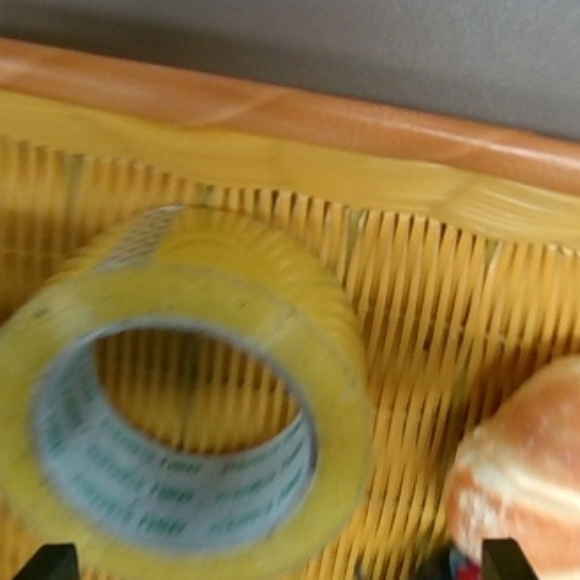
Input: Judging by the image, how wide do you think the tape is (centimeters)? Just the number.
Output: 11.8
